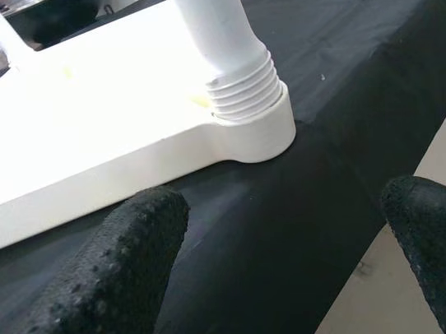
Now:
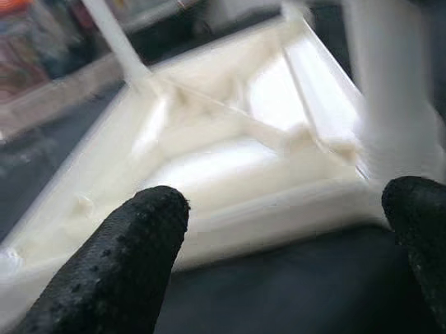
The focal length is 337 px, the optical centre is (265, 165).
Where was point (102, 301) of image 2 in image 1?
on the gripper
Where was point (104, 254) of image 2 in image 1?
on the gripper
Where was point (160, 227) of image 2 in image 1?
on the gripper
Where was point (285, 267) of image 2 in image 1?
hidden
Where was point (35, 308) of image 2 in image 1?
on the gripper
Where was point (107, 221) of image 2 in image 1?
on the gripper
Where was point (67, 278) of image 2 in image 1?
on the gripper
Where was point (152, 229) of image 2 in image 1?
on the gripper
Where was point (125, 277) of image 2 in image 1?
on the gripper
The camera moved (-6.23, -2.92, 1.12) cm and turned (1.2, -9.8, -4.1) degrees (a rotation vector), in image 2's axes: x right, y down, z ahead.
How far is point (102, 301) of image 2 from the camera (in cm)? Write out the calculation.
Match in image 1: it moves with the camera, so can't triangulate
Depth by eye: about 5.8 cm
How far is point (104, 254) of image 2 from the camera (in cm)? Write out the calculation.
Match in image 1: it moves with the camera, so can't triangulate
Depth by eye: about 6.5 cm
